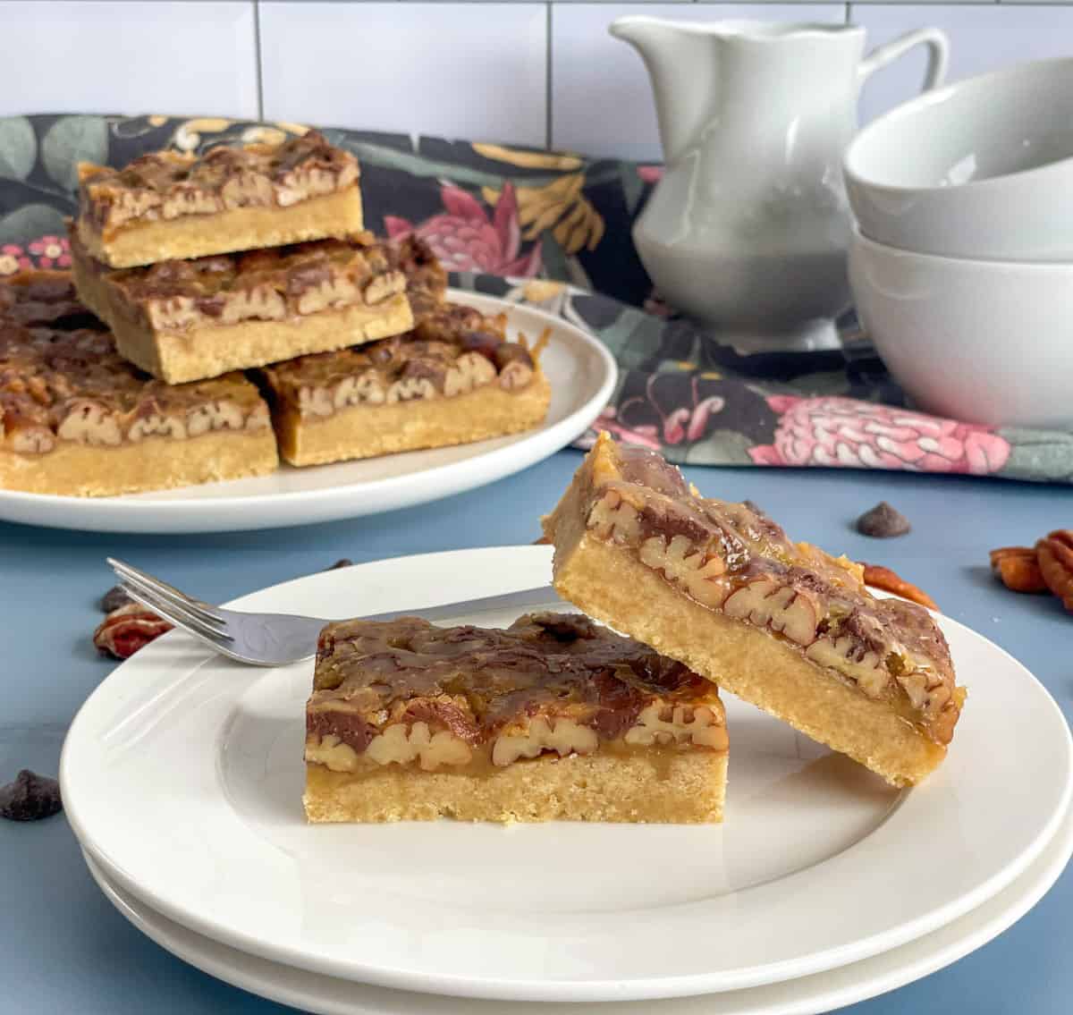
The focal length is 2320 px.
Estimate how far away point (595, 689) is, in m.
0.40
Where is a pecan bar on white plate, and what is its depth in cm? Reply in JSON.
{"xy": [506, 726], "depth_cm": 39.8}
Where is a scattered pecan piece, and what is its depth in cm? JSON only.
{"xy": [128, 631], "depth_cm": 47.8}
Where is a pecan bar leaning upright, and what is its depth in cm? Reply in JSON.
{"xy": [756, 611], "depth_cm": 40.0}
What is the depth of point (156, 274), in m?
0.59
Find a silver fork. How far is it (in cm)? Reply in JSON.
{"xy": [285, 628], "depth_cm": 44.6}
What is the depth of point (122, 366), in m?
0.60
